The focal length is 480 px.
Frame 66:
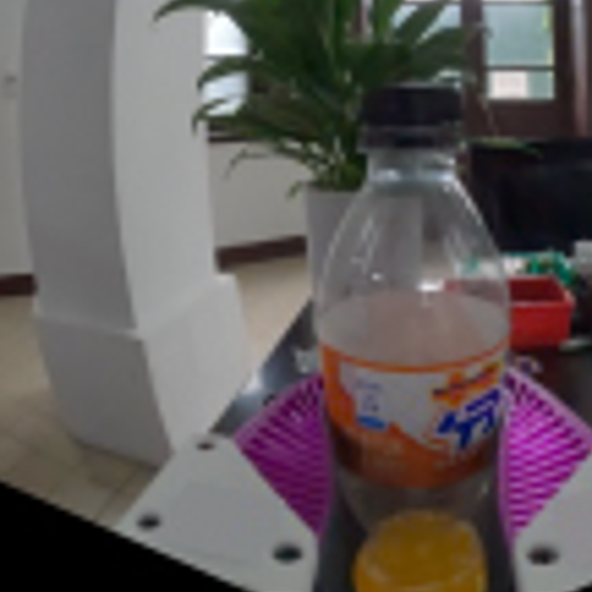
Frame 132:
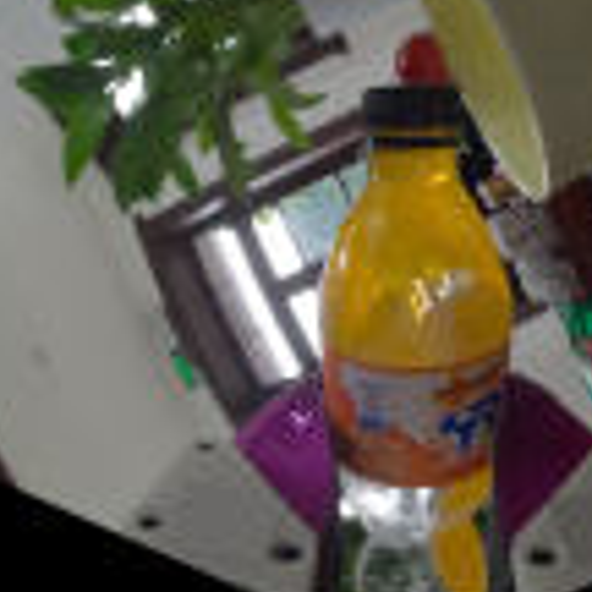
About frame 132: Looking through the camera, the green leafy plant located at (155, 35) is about 0.52 metres away.
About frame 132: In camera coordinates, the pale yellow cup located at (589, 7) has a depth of 0.08 metres.
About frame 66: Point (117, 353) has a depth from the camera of 1.25 metres.
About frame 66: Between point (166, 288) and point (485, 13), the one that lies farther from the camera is point (485, 13).
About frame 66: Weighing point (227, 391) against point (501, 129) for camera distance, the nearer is point (227, 391).
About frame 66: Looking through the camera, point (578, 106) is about 2.77 metres away.
